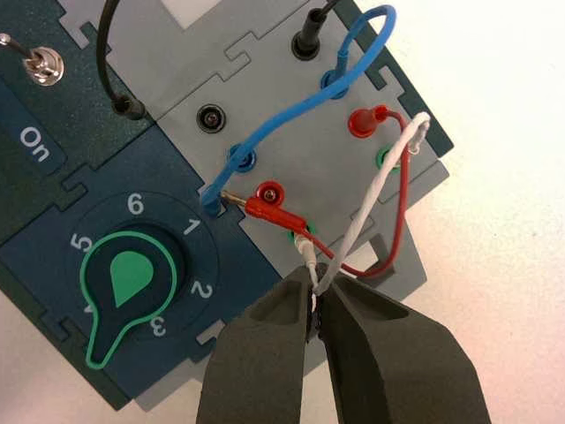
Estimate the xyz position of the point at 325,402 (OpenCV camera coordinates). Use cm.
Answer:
(3.4, 14.9, 29.3)

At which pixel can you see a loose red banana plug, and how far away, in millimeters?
(275, 215), 177 millimeters

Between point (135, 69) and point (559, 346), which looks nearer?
point (135, 69)

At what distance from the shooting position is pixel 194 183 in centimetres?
18.4

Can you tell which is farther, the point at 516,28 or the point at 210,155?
the point at 516,28

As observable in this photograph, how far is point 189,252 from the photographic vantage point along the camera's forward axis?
0.187m

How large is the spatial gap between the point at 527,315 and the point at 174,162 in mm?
289

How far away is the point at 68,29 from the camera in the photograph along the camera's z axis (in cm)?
17.4

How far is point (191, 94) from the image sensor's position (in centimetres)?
17.9

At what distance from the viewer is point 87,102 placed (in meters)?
0.178

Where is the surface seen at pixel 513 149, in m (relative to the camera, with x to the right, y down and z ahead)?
(0.173, -0.047, 0.275)

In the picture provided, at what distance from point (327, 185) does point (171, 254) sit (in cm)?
8.0

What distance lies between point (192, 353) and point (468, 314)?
21.4 centimetres

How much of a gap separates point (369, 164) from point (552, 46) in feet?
0.659

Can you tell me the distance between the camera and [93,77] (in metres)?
0.177

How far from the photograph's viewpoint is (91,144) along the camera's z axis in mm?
180

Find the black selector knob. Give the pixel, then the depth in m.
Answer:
[131,272], 0.166 m

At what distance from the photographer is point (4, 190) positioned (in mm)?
181

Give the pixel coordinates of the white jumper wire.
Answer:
(372, 189)

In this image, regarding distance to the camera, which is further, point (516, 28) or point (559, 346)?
point (559, 346)
